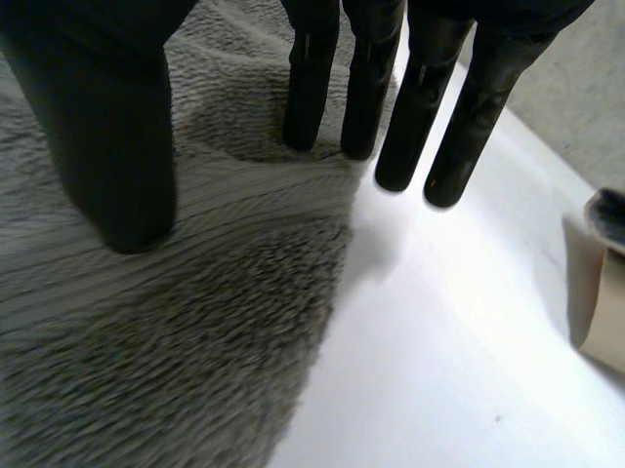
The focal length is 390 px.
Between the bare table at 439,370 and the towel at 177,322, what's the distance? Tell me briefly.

0.110 meters

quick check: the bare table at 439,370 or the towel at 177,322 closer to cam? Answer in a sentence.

It's the towel.

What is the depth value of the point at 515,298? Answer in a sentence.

The depth is 0.231 meters.

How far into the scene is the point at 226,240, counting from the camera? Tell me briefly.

Roughly 0.144 meters.

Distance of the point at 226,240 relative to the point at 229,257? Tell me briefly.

approx 0.008 meters

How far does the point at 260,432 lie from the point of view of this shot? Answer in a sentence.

The point at 260,432 sits about 0.109 meters away.

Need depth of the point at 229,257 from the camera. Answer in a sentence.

The camera is 0.139 meters from the point at 229,257.

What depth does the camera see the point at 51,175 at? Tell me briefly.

0.120 meters from the camera.

